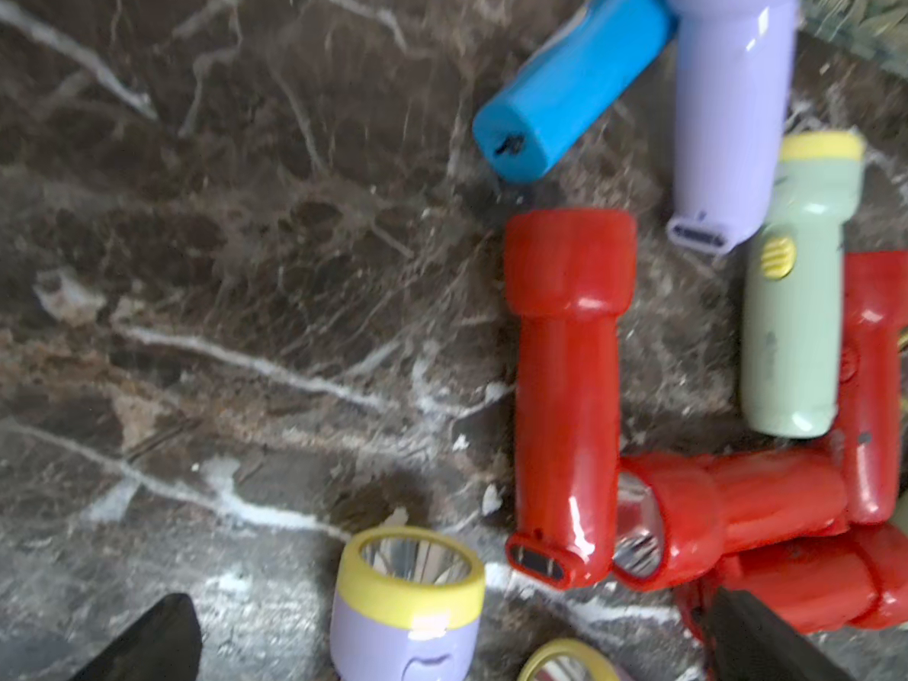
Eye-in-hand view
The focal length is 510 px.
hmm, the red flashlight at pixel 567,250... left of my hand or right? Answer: right
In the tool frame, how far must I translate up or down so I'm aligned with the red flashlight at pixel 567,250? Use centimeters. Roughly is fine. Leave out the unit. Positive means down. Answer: -4
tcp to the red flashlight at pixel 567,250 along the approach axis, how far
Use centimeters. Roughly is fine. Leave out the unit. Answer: 9
